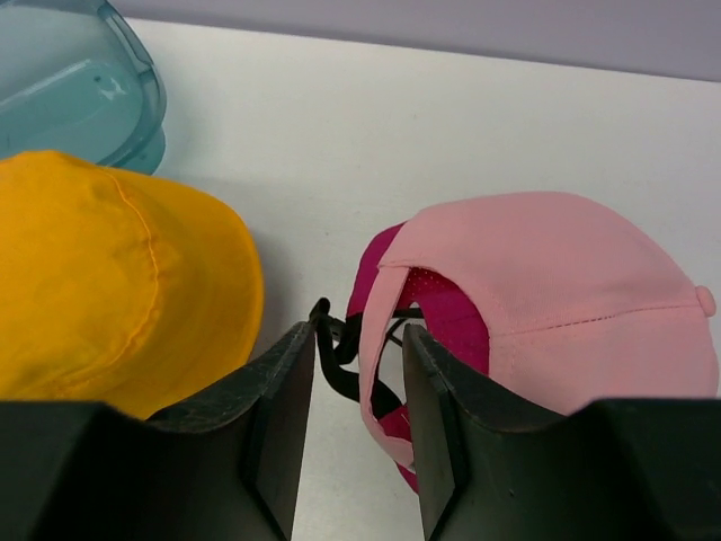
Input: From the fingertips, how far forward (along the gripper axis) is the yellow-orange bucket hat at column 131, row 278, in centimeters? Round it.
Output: 7
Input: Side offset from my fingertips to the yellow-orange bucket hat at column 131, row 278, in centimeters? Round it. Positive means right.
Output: -12
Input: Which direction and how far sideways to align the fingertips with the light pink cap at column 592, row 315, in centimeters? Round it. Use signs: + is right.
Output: 10
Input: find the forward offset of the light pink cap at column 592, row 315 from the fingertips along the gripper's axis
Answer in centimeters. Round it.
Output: 2
